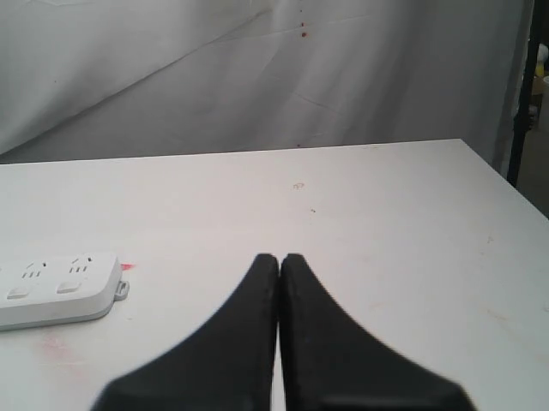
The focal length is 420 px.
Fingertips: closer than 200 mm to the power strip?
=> Nope.
